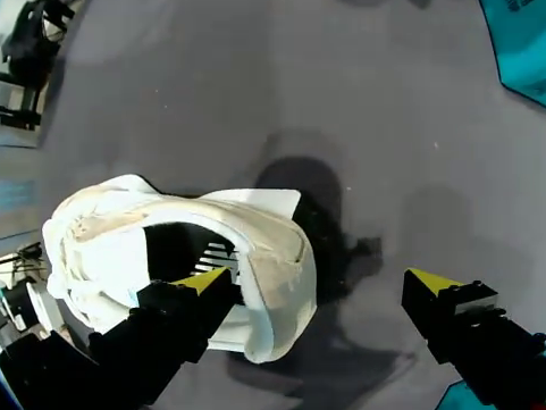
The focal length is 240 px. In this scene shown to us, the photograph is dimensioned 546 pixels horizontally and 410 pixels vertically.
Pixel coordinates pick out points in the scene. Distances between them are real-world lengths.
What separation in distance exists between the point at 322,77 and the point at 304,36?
0.045 metres

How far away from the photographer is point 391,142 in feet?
0.570

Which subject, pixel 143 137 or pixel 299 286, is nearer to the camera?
pixel 299 286

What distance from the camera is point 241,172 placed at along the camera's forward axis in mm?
192

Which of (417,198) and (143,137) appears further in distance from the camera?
(143,137)

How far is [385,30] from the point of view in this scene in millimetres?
159

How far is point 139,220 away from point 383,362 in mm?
263

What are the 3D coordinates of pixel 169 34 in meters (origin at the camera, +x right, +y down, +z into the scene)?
(-0.118, -0.169, 0.186)

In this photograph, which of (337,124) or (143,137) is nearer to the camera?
(337,124)

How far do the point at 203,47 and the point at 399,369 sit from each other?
1.308 feet

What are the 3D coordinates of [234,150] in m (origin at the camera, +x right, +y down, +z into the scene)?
(-0.032, -0.044, 0.191)

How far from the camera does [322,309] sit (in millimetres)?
199

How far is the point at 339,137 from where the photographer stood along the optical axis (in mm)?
179

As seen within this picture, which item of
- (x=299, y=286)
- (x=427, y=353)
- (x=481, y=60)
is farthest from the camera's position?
(x=427, y=353)

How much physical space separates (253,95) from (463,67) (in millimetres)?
211

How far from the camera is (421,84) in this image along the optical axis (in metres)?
0.162

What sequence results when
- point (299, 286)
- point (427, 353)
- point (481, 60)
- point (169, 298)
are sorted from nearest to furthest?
1. point (169, 298)
2. point (299, 286)
3. point (481, 60)
4. point (427, 353)

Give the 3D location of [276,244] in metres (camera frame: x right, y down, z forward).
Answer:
(0.001, 0.018, 0.106)

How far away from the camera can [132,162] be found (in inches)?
8.07

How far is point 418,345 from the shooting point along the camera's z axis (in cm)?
19.4

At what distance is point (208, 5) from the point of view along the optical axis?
17.7 centimetres

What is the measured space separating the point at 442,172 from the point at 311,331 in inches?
7.51

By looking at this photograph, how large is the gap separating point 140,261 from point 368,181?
6.69 inches
